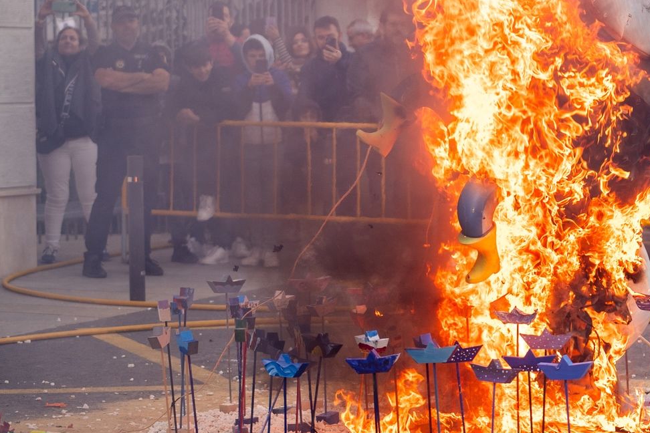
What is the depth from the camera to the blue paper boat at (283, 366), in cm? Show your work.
Edges: (262, 361), (305, 371)
Actual span across the line of sight ≈ 16.2 cm
Span in pixels = √((305 − 262)² + (371 − 361)²) = 44 px
Focal length ≈ 1520 px
Distance = focal length × actual span ÷ span in pixels = 1520 × 16.2 ÷ 44 = 559.6 cm
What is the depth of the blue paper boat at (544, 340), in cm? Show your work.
Edges: (521, 338), (573, 338)
Actual span across the line of sight ≈ 18.8 cm
Span in pixels = 573 − 521 = 52 px
Distance = focal length × actual span ÷ span in pixels = 1520 × 18.8 ÷ 52 = 549.5 cm
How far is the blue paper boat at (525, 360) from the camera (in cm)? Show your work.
Edges: (509, 367), (546, 357)
Actual span across the line of sight ≈ 13.3 cm
Span in pixels = √((546 − 509)² + (367 − 357)²) = 38 px
Distance = focal length × actual span ÷ span in pixels = 1520 × 13.3 ÷ 38 = 532.0 cm
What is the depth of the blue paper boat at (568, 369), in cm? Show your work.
Edges: (537, 365), (590, 369)
Actual span across the line of sight ≈ 18.3 cm
Span in pixels = √((590 − 537)² + (369 − 365)²) = 53 px
Distance = focal length × actual span ÷ span in pixels = 1520 × 18.3 ÷ 53 = 524.8 cm
